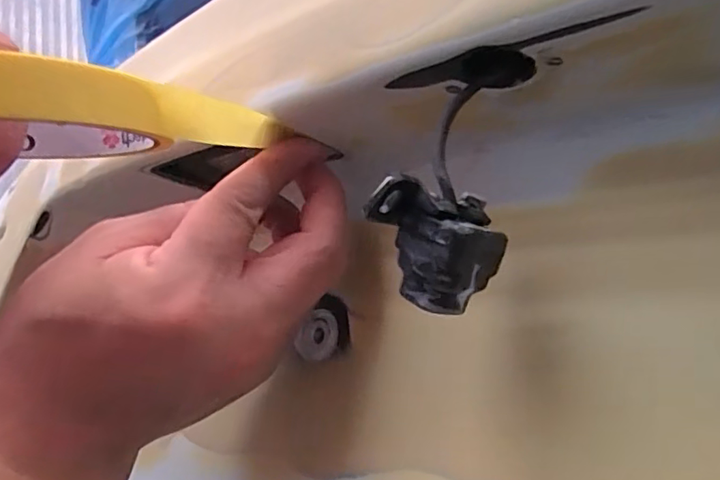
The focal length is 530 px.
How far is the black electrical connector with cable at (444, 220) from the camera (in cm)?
13.8
